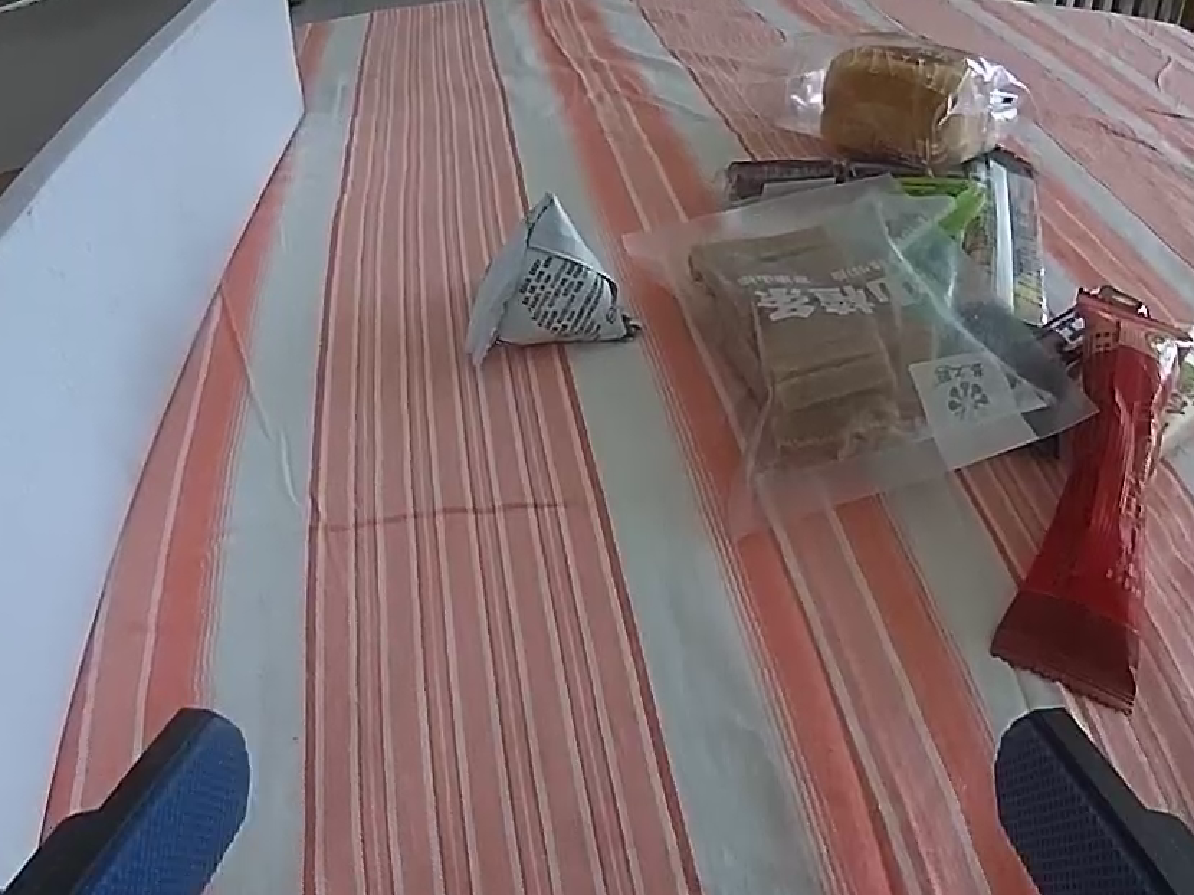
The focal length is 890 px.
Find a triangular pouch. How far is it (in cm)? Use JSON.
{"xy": [545, 295], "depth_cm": 28.6}
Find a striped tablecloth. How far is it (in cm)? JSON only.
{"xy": [545, 764], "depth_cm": 19.7}
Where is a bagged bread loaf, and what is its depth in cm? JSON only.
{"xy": [896, 97], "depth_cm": 36.5}
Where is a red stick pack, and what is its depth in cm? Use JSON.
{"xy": [1095, 507], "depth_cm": 21.7}
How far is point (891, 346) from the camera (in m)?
0.258
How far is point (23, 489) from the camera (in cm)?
18.5
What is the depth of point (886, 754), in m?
0.197
